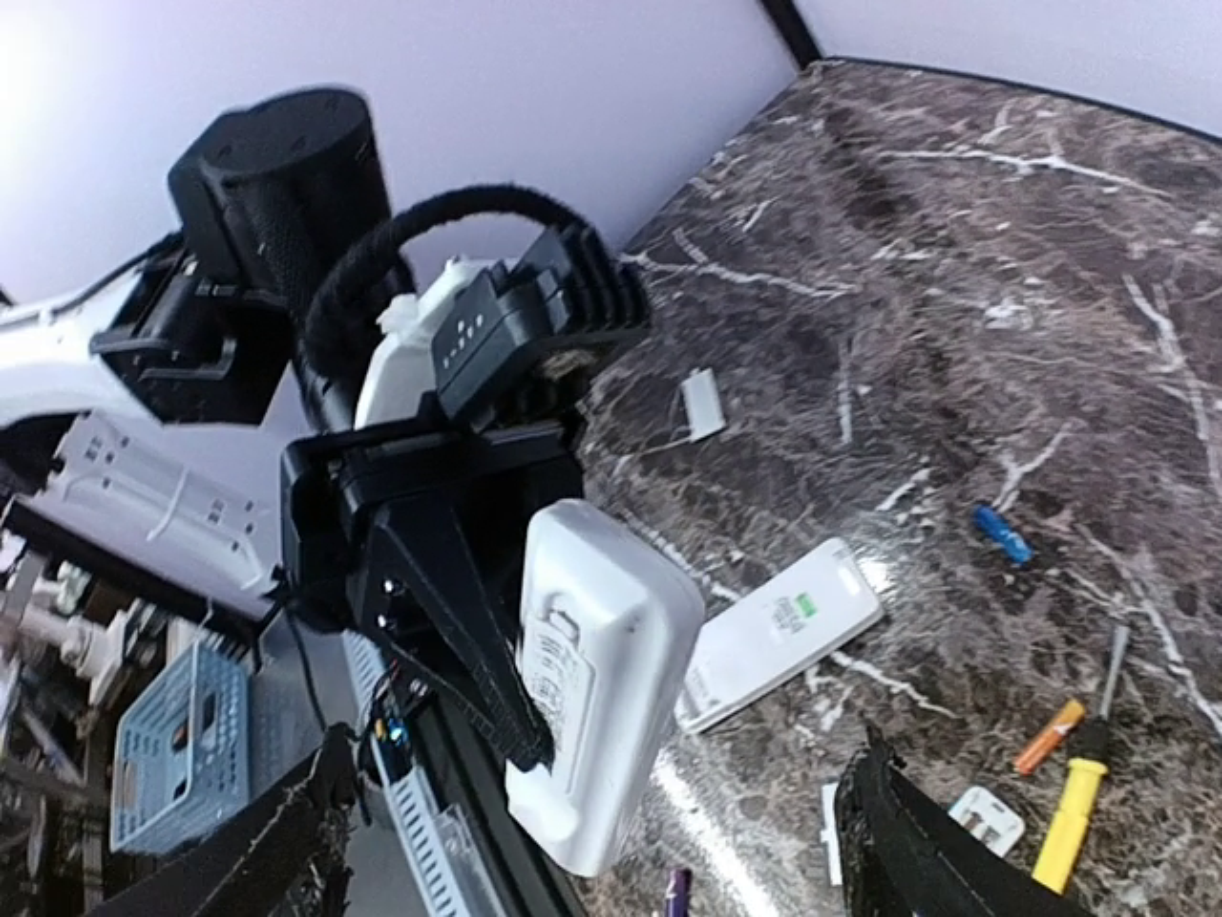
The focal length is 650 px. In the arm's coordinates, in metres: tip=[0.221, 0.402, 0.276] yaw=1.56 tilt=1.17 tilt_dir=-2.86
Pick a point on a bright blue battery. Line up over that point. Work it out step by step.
Bright blue battery: at (1001, 533)
Where the gripper would land: (900, 822)
Gap right in the picture ≈ 0.086 m
Gap up in the picture ≈ 0.134 m
Picture right, in the arm's axes = (cos(yaw), sin(yaw)) = (cos(1.56), sin(1.56)) = (0.011, 1.000)
Picture up, in the arm's axes = (-sin(yaw), cos(yaw)) = (-1.000, 0.011)
Move = gap right * picture right + gap up * picture up = 0.086 * (0.011, 1.000) + 0.134 * (-1.000, 0.011) = (-0.133, 0.087) m
New position = tip + move = (0.221, 0.402) + (-0.133, 0.087) = (0.088, 0.489) m
Distance to move = sqrt((-0.133)^2 + 0.087^2) = 0.159 m
Lined up already (within 0.02 m)? 0.159 >= 0.02, so no
